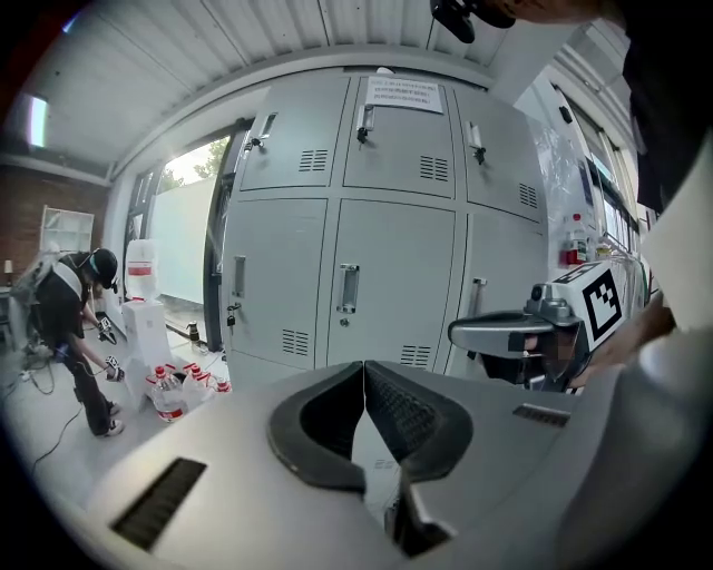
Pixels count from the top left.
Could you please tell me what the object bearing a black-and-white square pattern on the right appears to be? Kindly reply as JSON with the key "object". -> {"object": "hand-held gripper device with a fiducial marker"}
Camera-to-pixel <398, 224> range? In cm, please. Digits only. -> 34.7
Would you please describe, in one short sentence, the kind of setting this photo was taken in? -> It is an indoor room with a corrugated white ceiling, a pale floor and a bright opening to the outside.
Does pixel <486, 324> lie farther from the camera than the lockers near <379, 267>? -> nope
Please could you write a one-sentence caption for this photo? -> A gripper faces a bank of grey metal lockers while a person in dark clothes bends forward on the left.
